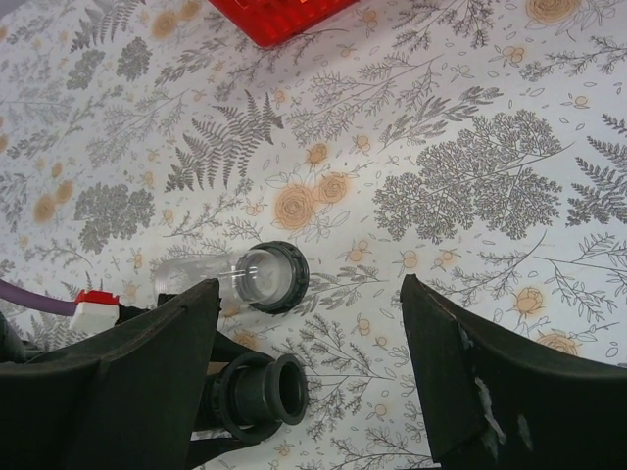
Query: Can you tell how far pixel <506, 229> is from the camera?
Options: 240.0 centimetres | 30.0 centimetres | 120.0 centimetres | 60.0 centimetres
Result: 30.0 centimetres
Query: Can you tell how far pixel <506, 371> is from the camera?
Options: 4.4 centimetres | 6.9 centimetres
Result: 6.9 centimetres
Query: Can you tell how far pixel <242, 340> is from the camera?
Options: 18.1 centimetres | 36.8 centimetres | 152.3 centimetres | 74.9 centimetres
Result: 36.8 centimetres
Query: Can you tell how far pixel <356, 170> is from the camera?
Options: 16.7 centimetres | 35.4 centimetres
Result: 35.4 centimetres
Query: Can you tell how far pixel <501, 167> is from the camera?
Options: 19.9 centimetres | 30.9 centimetres
Result: 30.9 centimetres
Query: Can you tell how far pixel <196, 120> is from the camera?
Options: 43.5 centimetres | 22.5 centimetres | 11.6 centimetres
Result: 43.5 centimetres
